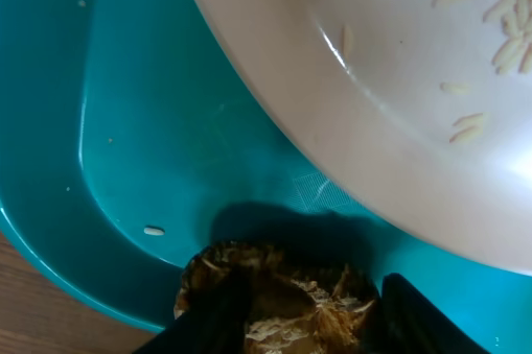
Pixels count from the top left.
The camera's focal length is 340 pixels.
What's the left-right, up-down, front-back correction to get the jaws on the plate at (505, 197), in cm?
4.7 cm to the right; 2.9 cm up; 0.0 cm forward
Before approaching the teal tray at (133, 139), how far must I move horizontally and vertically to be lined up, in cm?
4.7 cm to the left; 4.0 cm up
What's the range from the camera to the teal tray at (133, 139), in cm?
8.7 cm
